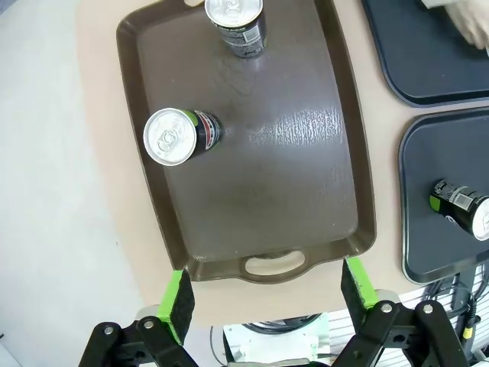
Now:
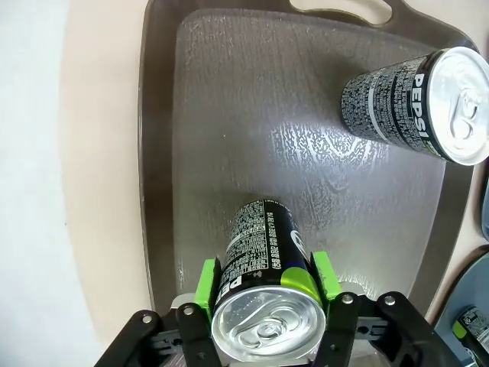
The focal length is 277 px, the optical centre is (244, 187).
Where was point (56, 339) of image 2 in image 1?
[99, 282]
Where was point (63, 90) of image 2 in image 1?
[84, 91]
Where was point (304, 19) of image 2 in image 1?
[197, 9]
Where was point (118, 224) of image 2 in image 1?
[127, 158]
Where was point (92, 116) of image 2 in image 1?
[103, 99]
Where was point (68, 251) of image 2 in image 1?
[100, 191]
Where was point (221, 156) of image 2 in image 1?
[173, 96]
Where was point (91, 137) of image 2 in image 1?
[104, 111]
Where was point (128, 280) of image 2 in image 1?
[139, 198]
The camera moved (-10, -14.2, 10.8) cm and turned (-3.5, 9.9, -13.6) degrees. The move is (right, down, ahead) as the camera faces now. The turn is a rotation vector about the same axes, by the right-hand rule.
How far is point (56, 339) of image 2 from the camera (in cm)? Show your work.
Same point in image 1: (99, 282)
Lens distortion: too large to triangulate
Depth by eye: about 28.3 cm
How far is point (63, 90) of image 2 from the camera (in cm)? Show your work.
Same point in image 1: (84, 91)
Lens distortion: too large to triangulate
Depth by eye: about 19.4 cm
